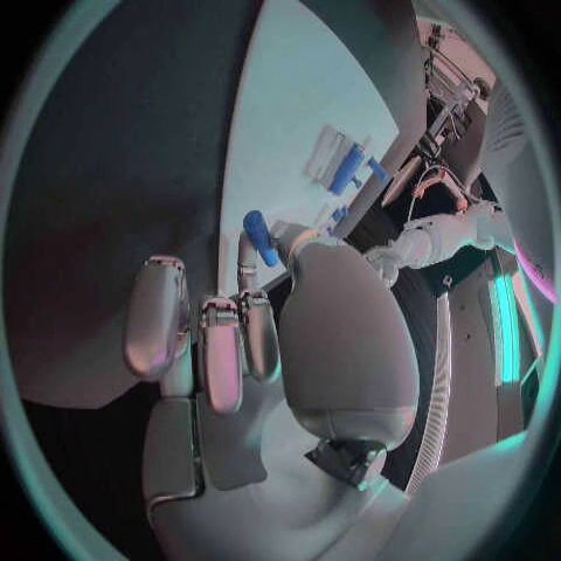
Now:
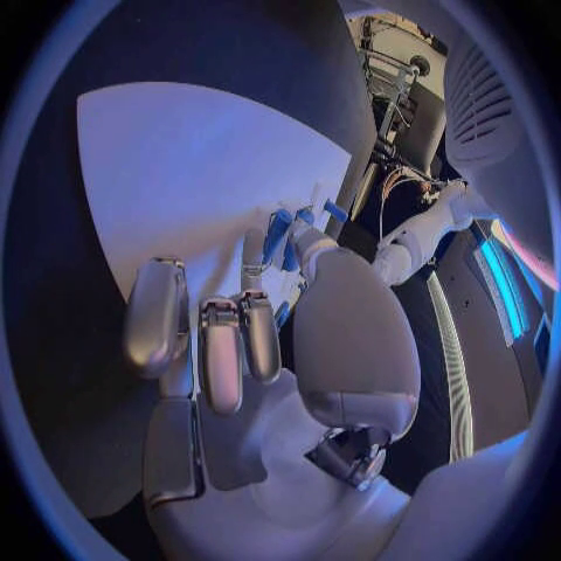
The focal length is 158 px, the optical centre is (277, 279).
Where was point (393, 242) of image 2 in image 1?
[418, 227]
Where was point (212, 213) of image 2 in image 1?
[302, 105]
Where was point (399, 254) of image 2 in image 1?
[422, 238]
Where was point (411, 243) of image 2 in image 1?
[435, 235]
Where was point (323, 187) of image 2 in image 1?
[372, 141]
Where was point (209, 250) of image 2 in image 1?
[290, 133]
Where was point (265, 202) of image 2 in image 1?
[333, 124]
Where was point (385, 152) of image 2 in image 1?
[429, 149]
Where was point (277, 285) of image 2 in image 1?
[314, 212]
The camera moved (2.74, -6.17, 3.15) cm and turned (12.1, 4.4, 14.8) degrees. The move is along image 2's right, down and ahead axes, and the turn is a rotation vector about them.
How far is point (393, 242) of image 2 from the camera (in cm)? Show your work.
In image 1: (418, 227)
Lens distortion: too large to triangulate
Estimated depth ≈ 35.7 cm
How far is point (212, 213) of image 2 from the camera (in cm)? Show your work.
In image 1: (302, 105)
Lens distortion: too large to triangulate
Estimated depth ≈ 9.4 cm
